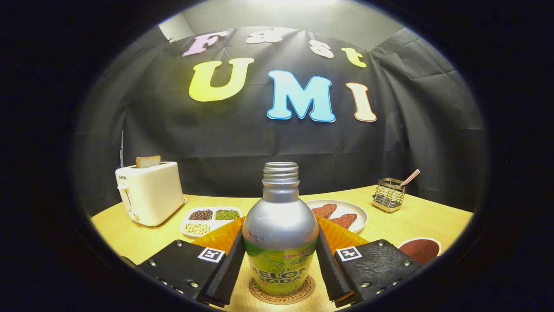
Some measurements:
(1) How far is the surface at <249, 58> beyond the divided tray seen at <207, 219> as seen from the camera? Roughly is fine. Tell me briefly.
Solution: 23cm more distance.
(2) Is the orange mat seen at <218, 236> nearer to the camera than the plate seen at <359, 214>, or the other way round? Answer in a sentence.
Solution: Pretty sure it's the orange mat.
(3) From where this photo was taken, how far away is the silver bottle seen at <280, 234>? Roughly is fine. Tell me briefly.
Solution: Roughly 8cm from the viewpoint.
(4) i need the depth for the surface at <270, 217>
Roughly is fine. Tell me briefly.
Solution: Looks like 9cm.
(5) Estimate how far from the lens the surface at <330, 116> is. Roughly is fine. Answer in a sentence.
Solution: I'd say 60cm.
